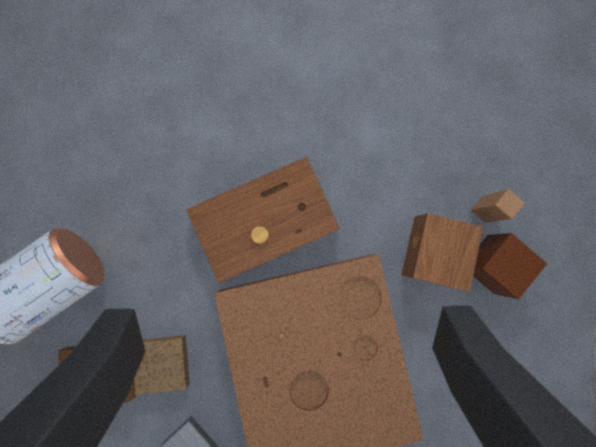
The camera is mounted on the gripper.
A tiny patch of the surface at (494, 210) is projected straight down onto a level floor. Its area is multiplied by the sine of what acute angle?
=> 1 deg.
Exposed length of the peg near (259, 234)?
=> 0.8 cm.
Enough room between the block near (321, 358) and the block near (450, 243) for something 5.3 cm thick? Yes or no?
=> No.
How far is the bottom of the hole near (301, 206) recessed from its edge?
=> 1.3 cm.
